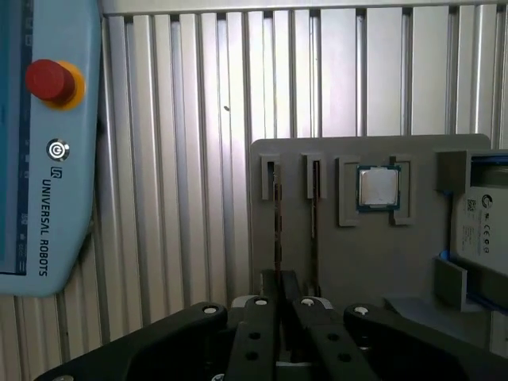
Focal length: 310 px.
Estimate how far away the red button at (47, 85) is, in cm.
22.3
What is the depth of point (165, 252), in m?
0.285
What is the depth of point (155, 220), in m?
0.282
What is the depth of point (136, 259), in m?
0.285
